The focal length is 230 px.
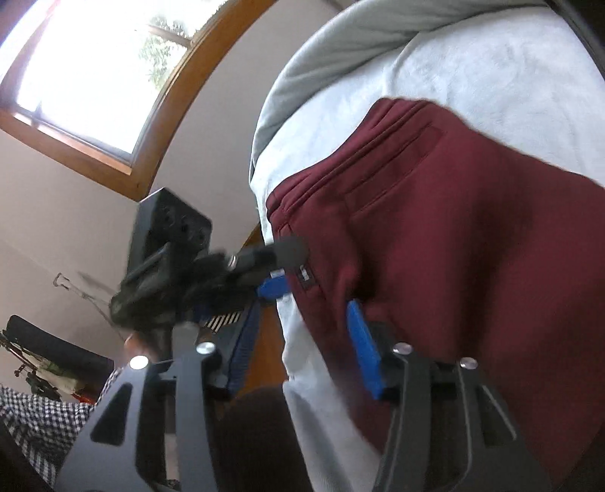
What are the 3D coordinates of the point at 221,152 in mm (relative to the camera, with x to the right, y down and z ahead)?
(-362, -424, 915)

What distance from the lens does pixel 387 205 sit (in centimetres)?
17.2

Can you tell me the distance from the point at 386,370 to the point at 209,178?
1.08 m

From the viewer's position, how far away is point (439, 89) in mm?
195

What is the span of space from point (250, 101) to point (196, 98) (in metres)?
0.24

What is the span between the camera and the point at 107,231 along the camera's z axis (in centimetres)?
102.5

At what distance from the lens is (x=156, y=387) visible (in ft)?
0.20

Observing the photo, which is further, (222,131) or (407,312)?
(222,131)

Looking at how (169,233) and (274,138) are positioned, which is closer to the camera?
(169,233)

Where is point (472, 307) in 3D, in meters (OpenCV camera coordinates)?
(0.109, 0.038, 0.118)

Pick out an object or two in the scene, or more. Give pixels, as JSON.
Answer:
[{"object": "pants", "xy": [472, 246]}, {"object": "window", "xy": [94, 76]}]

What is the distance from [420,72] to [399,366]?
0.35 m

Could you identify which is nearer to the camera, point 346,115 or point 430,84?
point 430,84

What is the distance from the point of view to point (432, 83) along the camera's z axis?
20.4cm

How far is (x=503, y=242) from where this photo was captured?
0.356 feet

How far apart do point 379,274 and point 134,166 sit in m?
1.20

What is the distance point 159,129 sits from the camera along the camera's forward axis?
2.585ft

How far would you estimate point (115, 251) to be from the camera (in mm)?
1115
